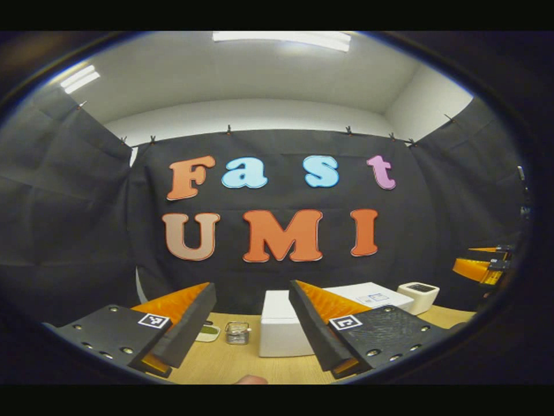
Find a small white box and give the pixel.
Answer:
(418, 296)

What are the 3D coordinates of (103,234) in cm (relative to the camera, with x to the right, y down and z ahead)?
(-93.4, 16.4, 65.9)

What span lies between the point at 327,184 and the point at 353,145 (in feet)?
1.243

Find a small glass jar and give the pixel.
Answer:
[237, 333]

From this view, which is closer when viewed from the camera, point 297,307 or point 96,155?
point 297,307

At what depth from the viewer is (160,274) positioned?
0.889 metres

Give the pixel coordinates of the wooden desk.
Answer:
(224,364)

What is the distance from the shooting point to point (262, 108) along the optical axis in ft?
5.139

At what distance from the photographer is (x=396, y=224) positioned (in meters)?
0.782

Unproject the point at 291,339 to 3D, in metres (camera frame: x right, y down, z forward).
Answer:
(0.055, 0.380, 0.361)

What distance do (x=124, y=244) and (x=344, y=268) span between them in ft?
4.099

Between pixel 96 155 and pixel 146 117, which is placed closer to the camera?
pixel 96 155

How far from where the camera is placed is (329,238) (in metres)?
0.886

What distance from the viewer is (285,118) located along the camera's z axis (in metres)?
1.588

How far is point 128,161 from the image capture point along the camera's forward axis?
95.7 cm

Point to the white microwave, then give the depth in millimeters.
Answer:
(281, 329), 366 millimeters

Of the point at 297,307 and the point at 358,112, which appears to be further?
the point at 358,112

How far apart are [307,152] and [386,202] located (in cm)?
53.4

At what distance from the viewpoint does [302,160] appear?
989mm

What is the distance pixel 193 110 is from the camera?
1362mm

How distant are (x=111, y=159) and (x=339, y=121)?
2011 mm
